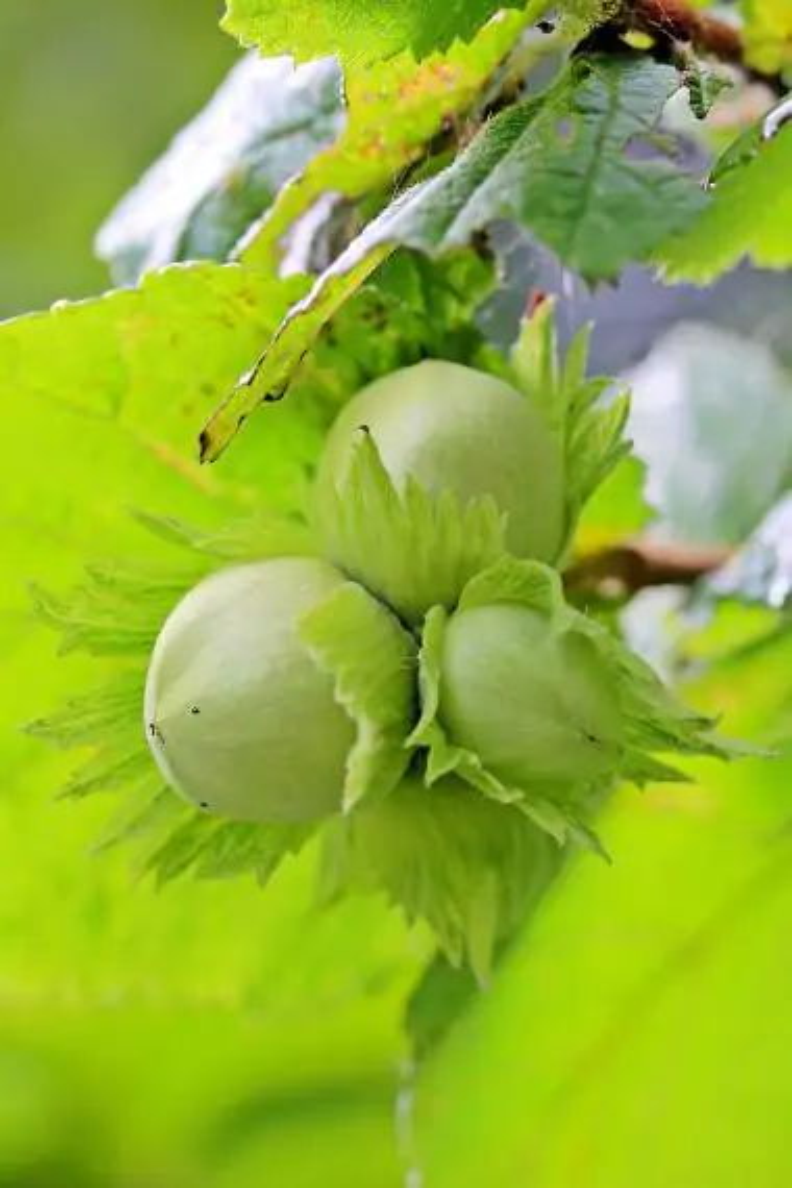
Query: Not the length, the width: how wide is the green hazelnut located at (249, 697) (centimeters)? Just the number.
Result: 1.8
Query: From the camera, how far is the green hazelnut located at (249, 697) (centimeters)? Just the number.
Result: 21.5
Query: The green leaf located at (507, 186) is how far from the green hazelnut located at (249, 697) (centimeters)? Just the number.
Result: 4.1
